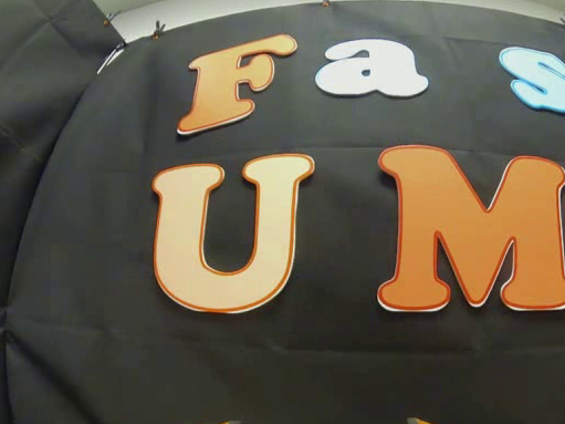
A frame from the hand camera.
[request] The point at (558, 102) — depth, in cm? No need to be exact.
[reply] 61
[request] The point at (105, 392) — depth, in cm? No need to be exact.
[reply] 54
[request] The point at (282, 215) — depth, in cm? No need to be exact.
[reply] 60
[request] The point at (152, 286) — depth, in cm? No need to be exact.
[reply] 61
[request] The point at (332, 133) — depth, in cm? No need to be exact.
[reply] 65
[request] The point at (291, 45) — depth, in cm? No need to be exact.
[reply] 80
